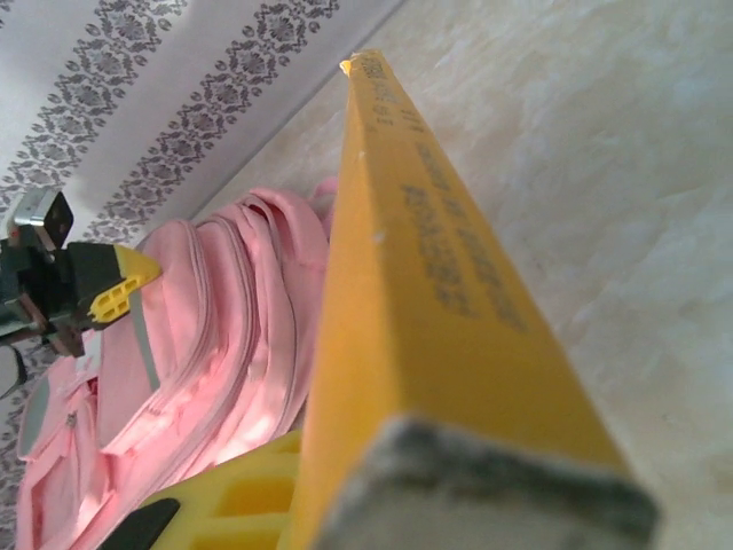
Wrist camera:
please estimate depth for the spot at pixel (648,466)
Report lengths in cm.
Roughly 22.3 centimetres.
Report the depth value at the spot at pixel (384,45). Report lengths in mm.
I'd say 516 millimetres.
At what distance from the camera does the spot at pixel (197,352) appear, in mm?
Maybe 357 millimetres.
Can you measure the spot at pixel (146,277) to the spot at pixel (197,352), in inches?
It comes to 3.3 inches.
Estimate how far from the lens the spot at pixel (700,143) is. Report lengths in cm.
That's 25.6 centimetres.
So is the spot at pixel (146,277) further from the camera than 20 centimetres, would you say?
yes
